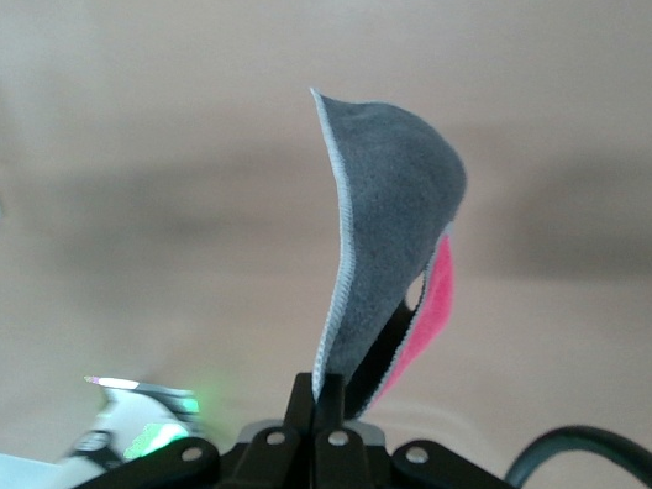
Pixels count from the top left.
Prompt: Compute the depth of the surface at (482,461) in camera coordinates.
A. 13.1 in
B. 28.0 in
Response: B

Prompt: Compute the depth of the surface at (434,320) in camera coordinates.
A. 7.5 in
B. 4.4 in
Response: A

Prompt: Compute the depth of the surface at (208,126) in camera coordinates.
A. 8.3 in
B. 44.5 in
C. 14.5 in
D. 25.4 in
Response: D

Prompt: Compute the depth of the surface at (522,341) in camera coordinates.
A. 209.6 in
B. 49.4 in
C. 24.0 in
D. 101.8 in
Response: C

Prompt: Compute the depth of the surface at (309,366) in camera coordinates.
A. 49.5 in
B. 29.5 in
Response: B

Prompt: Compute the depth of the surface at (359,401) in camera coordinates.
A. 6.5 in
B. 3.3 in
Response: A

